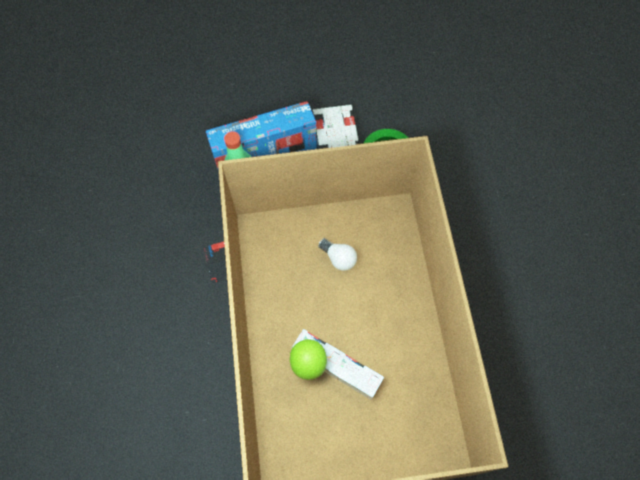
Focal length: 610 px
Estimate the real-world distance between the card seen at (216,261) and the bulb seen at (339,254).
27 centimeters

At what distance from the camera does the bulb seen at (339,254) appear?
125 centimeters

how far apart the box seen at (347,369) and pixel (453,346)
21 centimeters

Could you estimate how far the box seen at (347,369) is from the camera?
118 centimeters

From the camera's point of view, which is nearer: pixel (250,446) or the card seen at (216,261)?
pixel (250,446)

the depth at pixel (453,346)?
115 centimeters

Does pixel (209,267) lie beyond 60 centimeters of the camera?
yes

